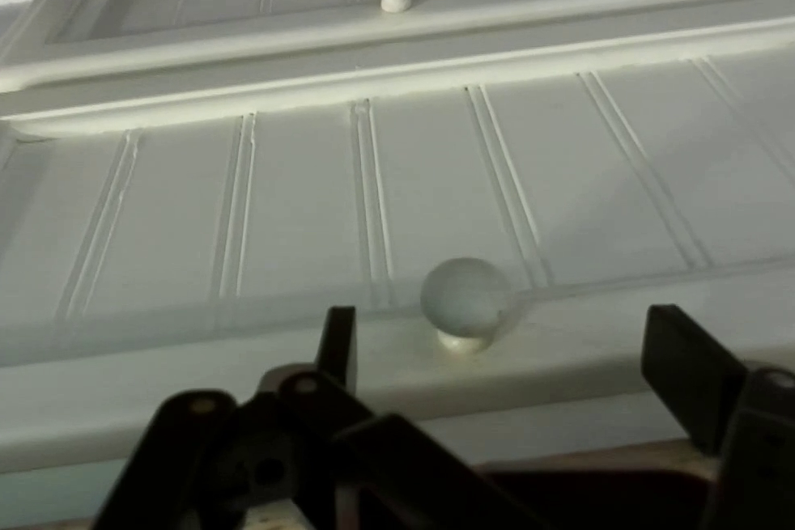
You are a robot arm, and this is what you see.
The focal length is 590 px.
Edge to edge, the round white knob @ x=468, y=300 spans 25 millimetres.
